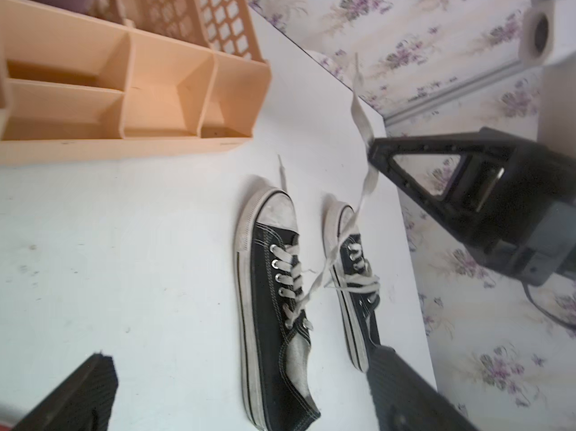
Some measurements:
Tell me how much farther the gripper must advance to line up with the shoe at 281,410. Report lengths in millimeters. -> 121 mm
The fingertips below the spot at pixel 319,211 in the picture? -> yes
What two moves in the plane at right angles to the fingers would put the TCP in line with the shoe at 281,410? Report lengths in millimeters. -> 38 mm to the right, then 238 mm down
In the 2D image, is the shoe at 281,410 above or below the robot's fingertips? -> below
